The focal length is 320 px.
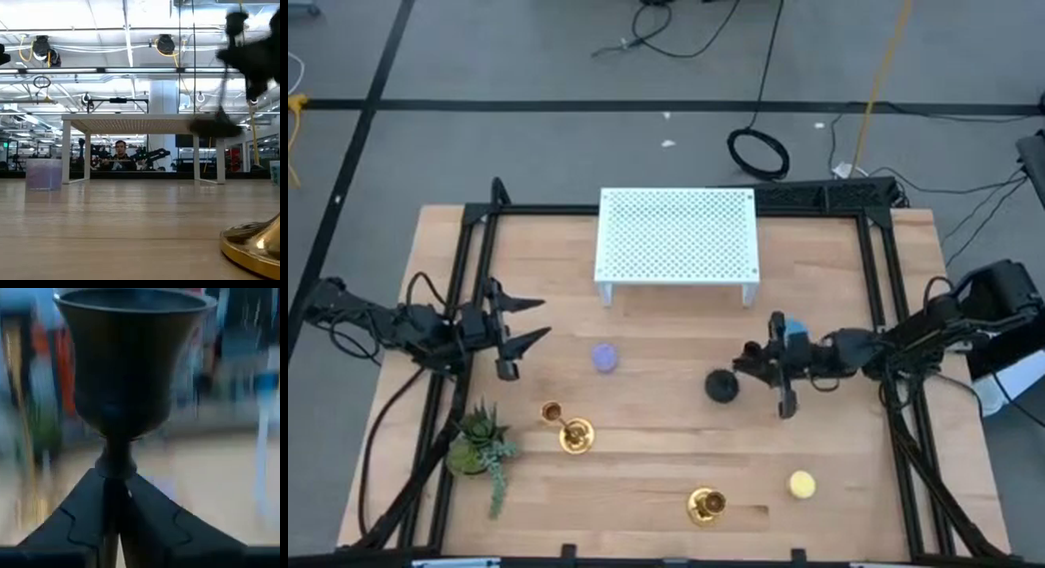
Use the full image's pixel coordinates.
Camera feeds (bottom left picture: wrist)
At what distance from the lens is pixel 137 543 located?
0.076 m

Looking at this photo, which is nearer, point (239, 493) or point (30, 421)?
point (239, 493)

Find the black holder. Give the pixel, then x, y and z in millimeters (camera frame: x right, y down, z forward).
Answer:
[129,357], at (-3, -17, 76)

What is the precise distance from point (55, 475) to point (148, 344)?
0.522 meters

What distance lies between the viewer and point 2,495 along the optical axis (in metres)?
0.492

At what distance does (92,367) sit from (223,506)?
405 mm

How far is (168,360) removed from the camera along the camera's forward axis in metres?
0.081

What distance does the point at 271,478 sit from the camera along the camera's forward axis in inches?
20.56

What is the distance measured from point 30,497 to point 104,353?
1.514 feet

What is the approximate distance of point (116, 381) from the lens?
0.079 meters

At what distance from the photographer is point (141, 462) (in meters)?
0.600

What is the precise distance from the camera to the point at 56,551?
1.31 inches

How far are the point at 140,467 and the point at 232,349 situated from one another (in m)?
1.752

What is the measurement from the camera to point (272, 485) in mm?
502

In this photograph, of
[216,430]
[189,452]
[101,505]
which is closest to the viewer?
[101,505]

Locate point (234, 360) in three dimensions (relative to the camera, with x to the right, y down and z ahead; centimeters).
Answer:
(58.0, -42.6, 215.6)

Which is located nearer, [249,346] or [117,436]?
[117,436]

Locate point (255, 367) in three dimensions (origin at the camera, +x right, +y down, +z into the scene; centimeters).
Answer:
(71.8, -38.4, 219.0)
